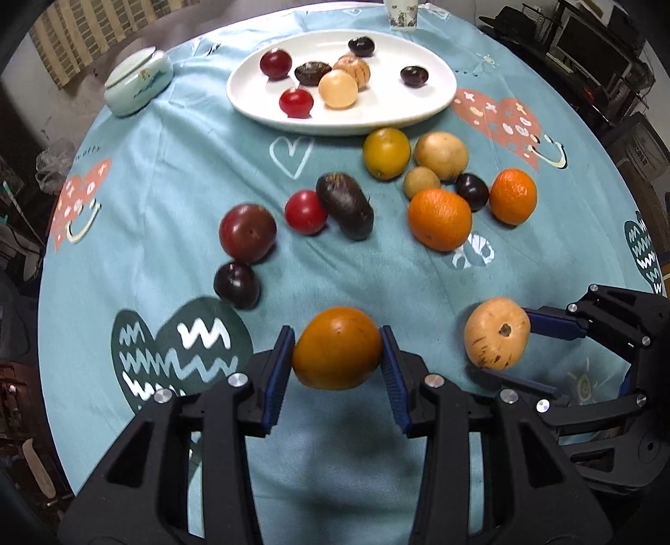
the blue tablecloth at 176,138 z distance from camera	23 cm
the red tomato at 305,211 z distance from camera	16 cm
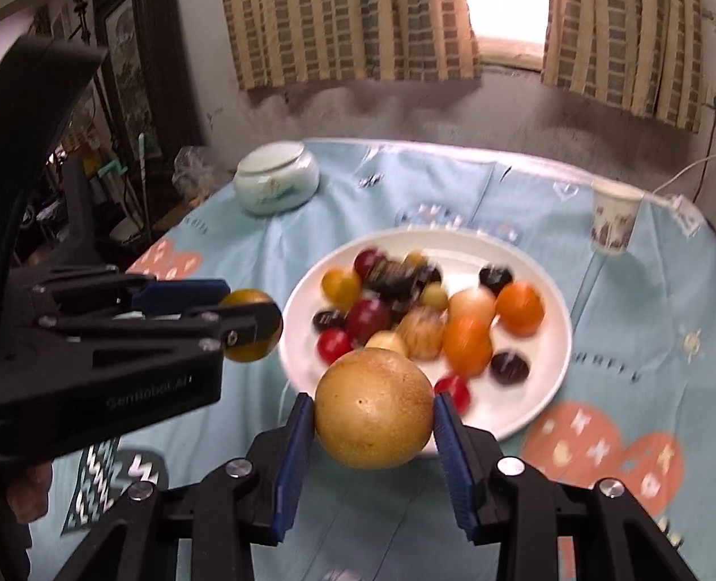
the yellow-brown fruit at 374,408 z distance from camera	11 cm
the surface at 579,113 z distance from camera	77 cm
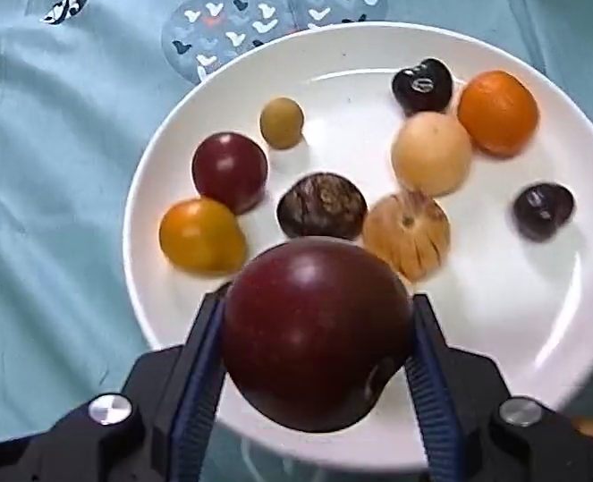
the white plate at 546,307 z distance from camera	25 cm
the surface at 281,157 z distance from camera	31 cm
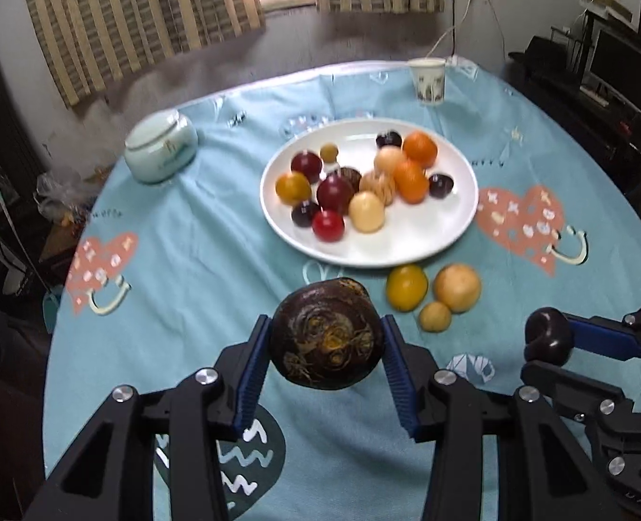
the white plate at 439,231 z distance from camera	29 cm
the pale green lidded jar at 161,147 z distance from camera	38 cm
